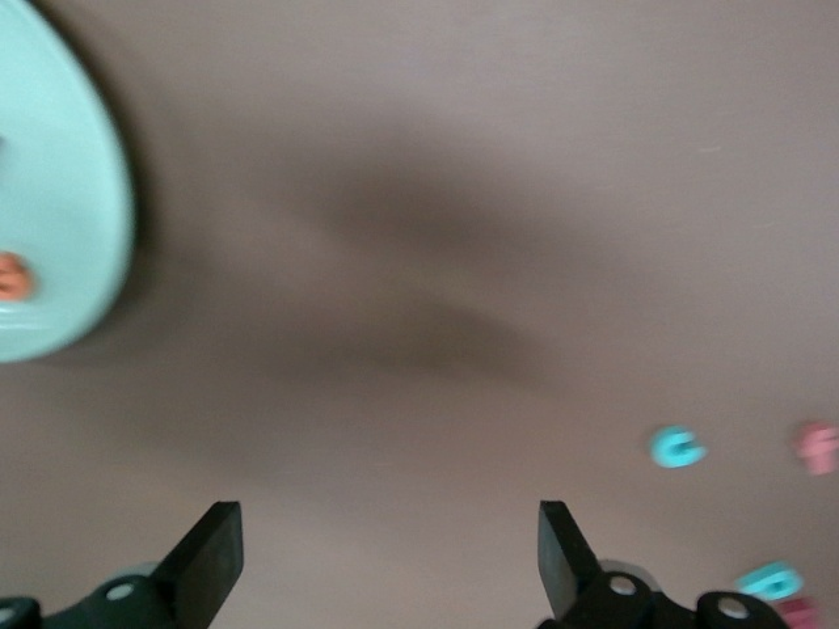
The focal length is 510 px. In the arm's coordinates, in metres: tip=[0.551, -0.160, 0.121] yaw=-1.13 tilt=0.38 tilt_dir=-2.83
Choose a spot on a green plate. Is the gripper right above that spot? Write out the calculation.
Green plate: at (66, 198)
Going straight down, the gripper lands at: (414, 330)
Error right in the picture ~ -0.166 m
Error up in the picture ~ 0.076 m
Picture right, in the arm's axes = (cos(yaw), sin(yaw)) = (cos(-1.13), sin(-1.13)) = (0.427, -0.904)
Picture up, in the arm's axes = (-sin(yaw), cos(yaw)) = (0.904, 0.427)
Move = error right * picture right + error up * picture up = -0.166 * (0.427, -0.904) + 0.076 * (0.904, 0.427) = (-0.002, 0.183) m
New position = tip + move = (0.551, -0.160) + (-0.002, 0.183) = (0.549, 0.023) m
Length of the move = sqrt((-0.002)**2 + 0.183**2) = 0.183 m
Lined up (within 0.02 m)? 0.183 >= 0.02, so no
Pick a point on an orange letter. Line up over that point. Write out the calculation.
Orange letter: at (12, 279)
Going straight down, the gripper lands at: (414, 330)
Error right in the picture ~ -0.203 m
Error up in the picture ~ 0.037 m
Picture right, in the arm's axes = (cos(yaw), sin(yaw)) = (cos(-1.13), sin(-1.13)) = (0.427, -0.904)
Picture up, in the arm's axes = (-sin(yaw), cos(yaw)) = (0.904, 0.427)
Move = error right * picture right + error up * picture up = -0.203 * (0.427, -0.904) + 0.037 * (0.904, 0.427) = (-0.053, 0.199) m
New position = tip + move = (0.551, -0.160) + (-0.053, 0.199) = (0.498, 0.039) m
Length of the move = sqrt((-0.053)**2 + 0.199**2) = 0.206 m
Lined up already (within 0.02 m)? 0.206 >= 0.02, so no
